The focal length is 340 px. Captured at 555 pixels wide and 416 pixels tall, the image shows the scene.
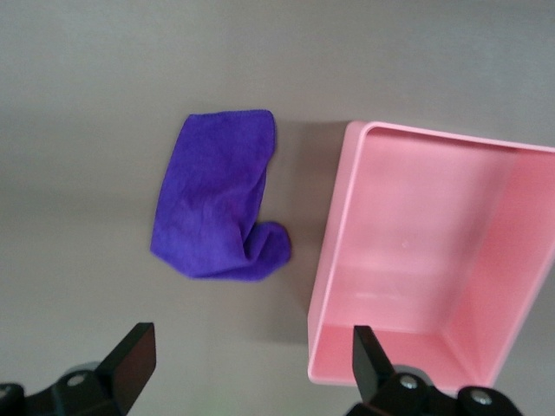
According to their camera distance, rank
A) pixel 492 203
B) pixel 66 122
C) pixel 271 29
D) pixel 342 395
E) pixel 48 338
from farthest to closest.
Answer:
pixel 342 395 → pixel 48 338 → pixel 492 203 → pixel 66 122 → pixel 271 29

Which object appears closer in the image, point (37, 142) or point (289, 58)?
point (289, 58)

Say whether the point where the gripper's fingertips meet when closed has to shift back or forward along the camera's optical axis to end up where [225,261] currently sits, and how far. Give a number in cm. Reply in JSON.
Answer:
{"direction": "forward", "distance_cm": 26.9}

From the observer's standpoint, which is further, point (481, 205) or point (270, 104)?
point (481, 205)

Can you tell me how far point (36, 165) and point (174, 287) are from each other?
236 mm

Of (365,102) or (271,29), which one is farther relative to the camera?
(365,102)

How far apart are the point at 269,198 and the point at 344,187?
11.7 cm

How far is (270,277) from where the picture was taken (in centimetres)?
48.1

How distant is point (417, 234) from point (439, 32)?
0.808 feet

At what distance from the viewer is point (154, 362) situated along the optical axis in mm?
149

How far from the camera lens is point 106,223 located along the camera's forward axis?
1.454 feet

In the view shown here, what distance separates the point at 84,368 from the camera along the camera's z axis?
111mm

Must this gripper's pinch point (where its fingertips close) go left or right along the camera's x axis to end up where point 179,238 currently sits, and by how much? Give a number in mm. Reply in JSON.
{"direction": "left", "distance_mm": 119}

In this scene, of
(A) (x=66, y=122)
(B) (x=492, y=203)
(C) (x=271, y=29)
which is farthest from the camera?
(B) (x=492, y=203)

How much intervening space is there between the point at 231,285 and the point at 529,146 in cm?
39.0

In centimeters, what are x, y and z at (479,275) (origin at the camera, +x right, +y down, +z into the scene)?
(27.6, 9.1, 45.9)

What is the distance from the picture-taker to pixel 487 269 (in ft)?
1.463

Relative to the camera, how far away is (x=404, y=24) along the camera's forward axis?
1.204 feet

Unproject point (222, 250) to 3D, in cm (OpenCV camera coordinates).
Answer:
(-7.2, 5.2, 42.6)

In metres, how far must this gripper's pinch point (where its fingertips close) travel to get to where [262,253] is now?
0.286

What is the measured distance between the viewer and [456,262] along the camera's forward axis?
1.548 feet

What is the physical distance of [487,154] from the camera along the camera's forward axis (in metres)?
0.419

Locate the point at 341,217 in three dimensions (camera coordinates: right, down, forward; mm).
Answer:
(64, 9, 348)

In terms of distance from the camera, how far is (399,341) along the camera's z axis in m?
0.495

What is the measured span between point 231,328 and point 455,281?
34.0cm

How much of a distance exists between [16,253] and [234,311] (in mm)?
310

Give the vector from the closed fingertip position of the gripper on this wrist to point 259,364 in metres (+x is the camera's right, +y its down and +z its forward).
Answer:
(-0.021, 0.191, 0.376)
